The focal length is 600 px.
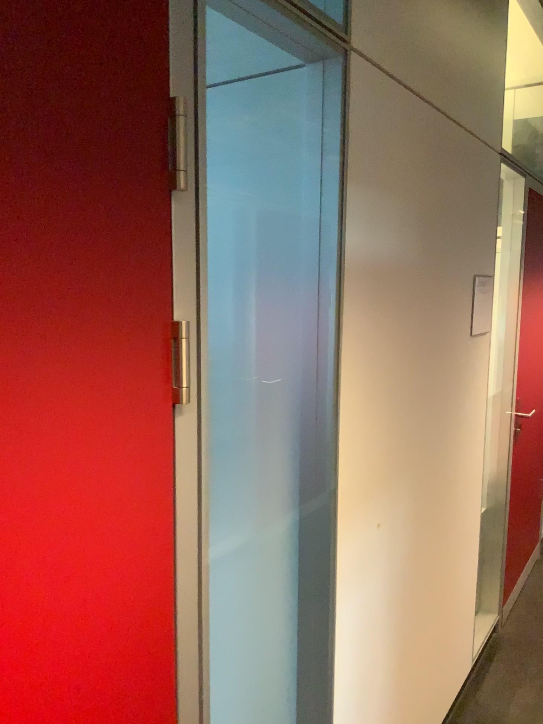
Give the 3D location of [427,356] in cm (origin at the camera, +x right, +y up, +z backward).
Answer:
(47, -1, -181)

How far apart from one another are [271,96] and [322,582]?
1.12 m

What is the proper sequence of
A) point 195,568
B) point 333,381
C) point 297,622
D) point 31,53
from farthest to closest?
point 297,622 > point 333,381 > point 195,568 > point 31,53

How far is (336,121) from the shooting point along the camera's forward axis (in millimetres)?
1233

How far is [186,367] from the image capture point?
0.90 m

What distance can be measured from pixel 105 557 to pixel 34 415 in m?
0.23

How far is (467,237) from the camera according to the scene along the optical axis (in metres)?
2.04

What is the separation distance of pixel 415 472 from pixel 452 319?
53 cm

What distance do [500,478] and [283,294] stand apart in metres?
1.93

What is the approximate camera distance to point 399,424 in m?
1.64

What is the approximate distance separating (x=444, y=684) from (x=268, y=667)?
1.04 meters

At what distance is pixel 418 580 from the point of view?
1892 millimetres

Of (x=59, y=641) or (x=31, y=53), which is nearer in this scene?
(x=31, y=53)

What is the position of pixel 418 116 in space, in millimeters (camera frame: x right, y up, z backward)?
(393, 631, -1595)

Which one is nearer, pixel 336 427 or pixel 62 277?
pixel 62 277

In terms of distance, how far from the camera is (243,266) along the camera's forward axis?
4.90ft

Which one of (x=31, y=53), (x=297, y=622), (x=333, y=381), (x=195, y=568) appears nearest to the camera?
(x=31, y=53)

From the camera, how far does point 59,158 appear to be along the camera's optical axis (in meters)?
0.69

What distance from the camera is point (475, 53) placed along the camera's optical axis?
1.96m

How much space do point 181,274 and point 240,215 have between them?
25.6 inches

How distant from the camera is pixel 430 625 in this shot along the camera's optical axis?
2.03m

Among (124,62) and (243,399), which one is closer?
(124,62)

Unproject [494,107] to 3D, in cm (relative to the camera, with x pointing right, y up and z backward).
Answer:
(84, 92, -225)
